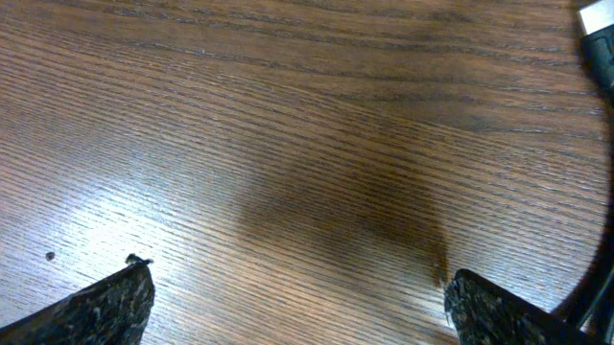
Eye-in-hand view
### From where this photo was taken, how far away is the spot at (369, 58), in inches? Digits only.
3.9

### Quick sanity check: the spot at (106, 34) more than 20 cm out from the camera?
no

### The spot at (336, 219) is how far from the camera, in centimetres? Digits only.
10.8

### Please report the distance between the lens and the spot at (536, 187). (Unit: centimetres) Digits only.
9.4

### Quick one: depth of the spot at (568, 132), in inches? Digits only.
3.6

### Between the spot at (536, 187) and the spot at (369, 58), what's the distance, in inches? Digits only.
2.5

